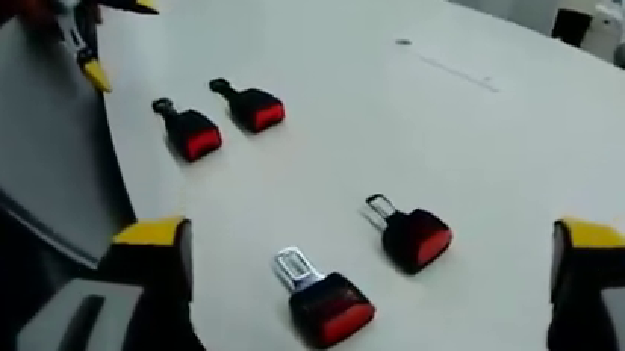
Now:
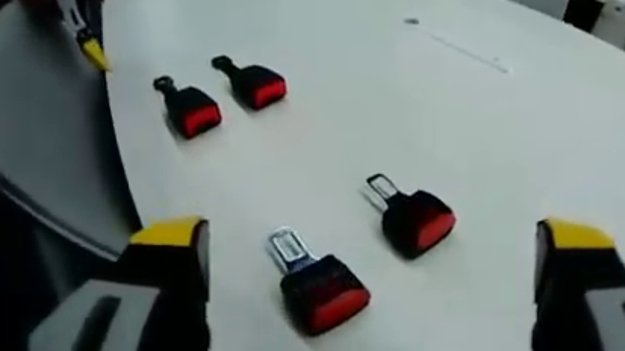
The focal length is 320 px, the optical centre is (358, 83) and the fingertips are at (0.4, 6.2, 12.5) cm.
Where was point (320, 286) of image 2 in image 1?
[326, 302]
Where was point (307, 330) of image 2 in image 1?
[316, 344]
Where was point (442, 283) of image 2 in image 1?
[443, 297]
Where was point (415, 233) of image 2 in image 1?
[415, 249]
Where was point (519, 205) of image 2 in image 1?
[516, 219]
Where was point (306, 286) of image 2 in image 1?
[313, 303]
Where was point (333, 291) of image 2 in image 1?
[339, 306]
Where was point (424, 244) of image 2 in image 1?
[423, 259]
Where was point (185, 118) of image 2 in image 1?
[187, 142]
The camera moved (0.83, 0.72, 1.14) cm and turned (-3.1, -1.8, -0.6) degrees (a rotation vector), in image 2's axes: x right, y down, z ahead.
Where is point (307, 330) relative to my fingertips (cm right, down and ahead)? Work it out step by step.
Match in image 1: (316, 344)
Lens distortion: large, but it mostly cancels out here
Corrected for the turn = (316, 344) rotated by (3.1, 1.8, 0.6) degrees = (325, 315)
Parallax in x = 325 - 307 = 18 px
Pixels from centre = 325 - 358 = -33 px
Depth = (focal length × move right - pixels from centre × move ahead) / parallax = (320 × 0.83 - (-33) × 1.14) / 18 = (265.6 - (-37.62)) / 18 = 303.22 / 18 = 16.8 cm
Right of the camera ≈ -3.5 cm
Down from the camera ≈ 16.9 cm
From the fingertips = (right, down, depth) - fingertips = (-3.5, 16.9, 16.8) - (0.4, 6.2, 12.5) = (-3.9, 10.7, 4.3) cm
Would the fingertips close on that exact spot? no
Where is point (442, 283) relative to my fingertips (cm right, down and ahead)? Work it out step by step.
Match in image 1: (443, 297)
Lens distortion: too large to triangulate
Estimated depth ≈ 21.4 cm
Right of the camera ≈ 6.8 cm
Down from the camera ≈ 16.1 cm
From the fingertips = (right, down, depth) - fingertips = (6.8, 16.1, 21.4) - (0.4, 6.2, 12.5) = (6.4, 9.9, 8.9) cm
Would the fingertips close on that exact spot? no
